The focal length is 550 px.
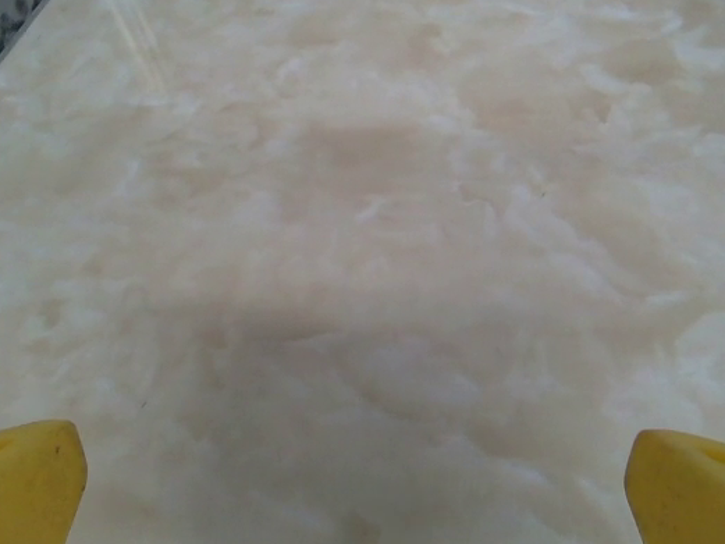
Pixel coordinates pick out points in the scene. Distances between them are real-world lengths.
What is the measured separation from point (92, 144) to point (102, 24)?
0.347 ft

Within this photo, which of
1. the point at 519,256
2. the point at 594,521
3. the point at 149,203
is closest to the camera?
the point at 594,521

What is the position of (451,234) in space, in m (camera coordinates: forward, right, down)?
(0.225, 0.036, -0.015)

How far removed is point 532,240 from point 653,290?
0.156 ft

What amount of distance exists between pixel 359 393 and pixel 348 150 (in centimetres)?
11.6

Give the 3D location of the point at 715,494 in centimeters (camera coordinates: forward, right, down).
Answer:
(7.4, 4.7, 3.0)

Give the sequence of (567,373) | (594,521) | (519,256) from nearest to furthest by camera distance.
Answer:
(594,521)
(567,373)
(519,256)

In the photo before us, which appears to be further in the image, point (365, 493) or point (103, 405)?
point (103, 405)

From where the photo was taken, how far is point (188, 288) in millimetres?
219

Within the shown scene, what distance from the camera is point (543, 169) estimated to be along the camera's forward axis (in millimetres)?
239

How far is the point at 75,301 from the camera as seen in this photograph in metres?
0.220

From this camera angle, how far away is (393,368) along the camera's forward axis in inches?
7.74

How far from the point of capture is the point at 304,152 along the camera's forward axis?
25.4cm

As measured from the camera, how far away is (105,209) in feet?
0.804

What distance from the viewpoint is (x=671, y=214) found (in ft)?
0.729

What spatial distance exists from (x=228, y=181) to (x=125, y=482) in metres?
0.131

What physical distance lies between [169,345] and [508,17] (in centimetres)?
24.5

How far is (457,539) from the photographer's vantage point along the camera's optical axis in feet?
0.547

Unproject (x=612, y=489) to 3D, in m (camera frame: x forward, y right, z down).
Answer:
(0.171, 0.077, 0.067)

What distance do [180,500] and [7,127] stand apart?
221 millimetres

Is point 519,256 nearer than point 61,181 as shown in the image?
Yes

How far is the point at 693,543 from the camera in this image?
79mm
